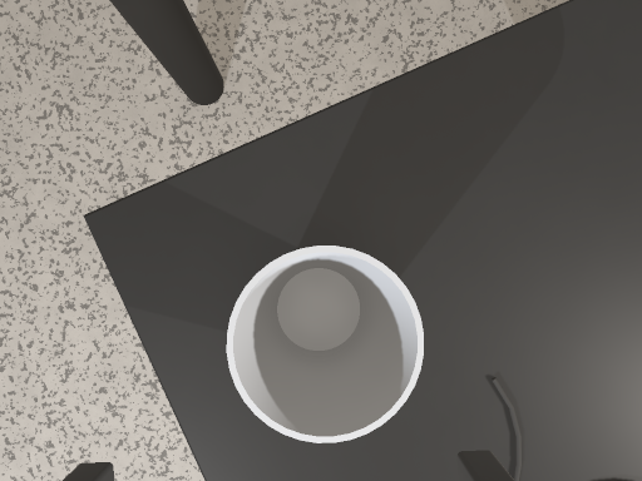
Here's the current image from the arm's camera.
1. Give me the depth of the cup at [325, 343].
Close to 13 in.
2. Pick the farther one: the surface at [213, 425] or the surface at [217, 5].
The surface at [217, 5].
3. Report the depth value at the surface at [87, 365].
About 42 in from the camera.
4. Work out how far the surface at [411, 234] is from the camera's viewpoint.
It's roughly 13 in from the lens.
